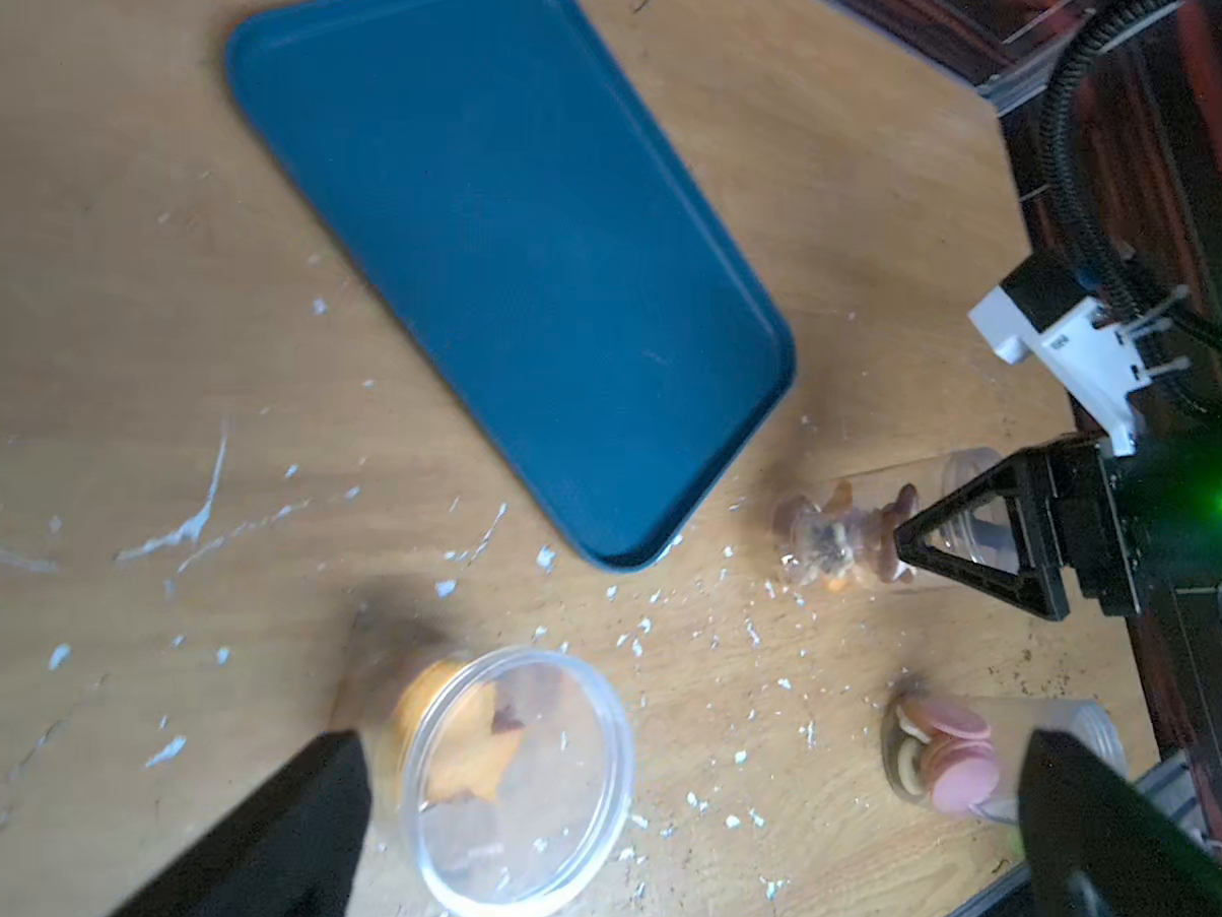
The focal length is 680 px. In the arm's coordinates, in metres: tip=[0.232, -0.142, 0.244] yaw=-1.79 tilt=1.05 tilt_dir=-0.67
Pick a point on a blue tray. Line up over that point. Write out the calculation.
Blue tray: at (445, 109)
Spot straight below the gripper: (408, 742)
Gap right in the image ≈ 0.004 m
Gap up in the image ≈ 0.290 m
Image right, in the arm's axes = (cos(yaw), sin(yaw)) = (cos(-1.79), sin(-1.79)) = (-0.217, -0.976)
Image up, in the arm's axes = (-sin(yaw), cos(yaw)) = (0.976, -0.217)
Move = gap right × image right + gap up × image up = 0.004 × (-0.217, -0.976) + 0.290 × (0.976, -0.217) = (0.282, -0.067) m
New position = tip + move = (0.232, -0.142) + (0.282, -0.067) = (0.514, -0.209) m
Distance to move = √(0.282² + (-0.067)²) = 0.290 m
Lined up to begin with (within 0.02 m)? 0.290 ≥ 0.02, so no
